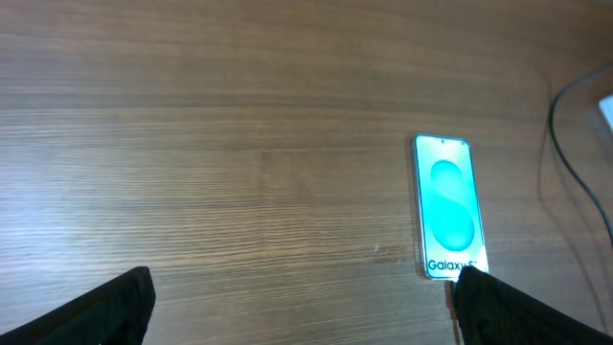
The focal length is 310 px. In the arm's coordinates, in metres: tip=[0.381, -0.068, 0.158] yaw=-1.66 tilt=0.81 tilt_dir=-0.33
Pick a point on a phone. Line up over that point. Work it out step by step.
Phone: at (452, 239)
Spot straight below the gripper: (253, 280)
Gap right in the picture ≈ 0.191 m
Gap up in the picture ≈ 0.039 m
Picture right, in the arm's axes = (cos(yaw), sin(yaw)) = (cos(-1.66), sin(-1.66)) = (-0.089, -0.996)
Picture up, in the arm's axes = (-sin(yaw), cos(yaw)) = (0.996, -0.089)
Move = gap right · picture right + gap up · picture up = 0.191 · (-0.089, -0.996) + 0.039 · (0.996, -0.089) = (0.022, -0.194) m
Goal = tip + move = (0.381, -0.068) + (0.022, -0.194) = (0.403, -0.262) m
Length of the move = √(0.022² + (-0.194)²) = 0.195 m
Lined up before the move (within 0.02 m)? 0.195 ≥ 0.02, so no
